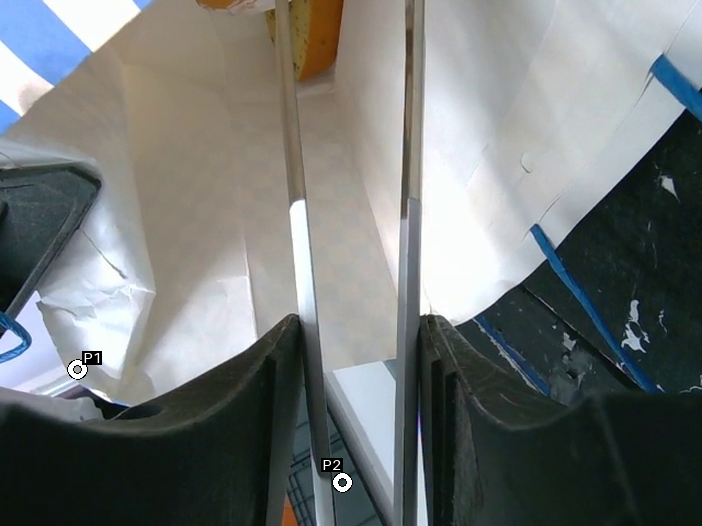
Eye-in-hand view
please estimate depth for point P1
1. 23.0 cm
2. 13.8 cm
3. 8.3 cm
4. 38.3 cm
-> 1. 23.0 cm
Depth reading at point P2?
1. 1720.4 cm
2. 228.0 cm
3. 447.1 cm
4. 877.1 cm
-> 2. 228.0 cm
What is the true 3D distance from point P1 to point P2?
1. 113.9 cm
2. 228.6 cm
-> 2. 228.6 cm
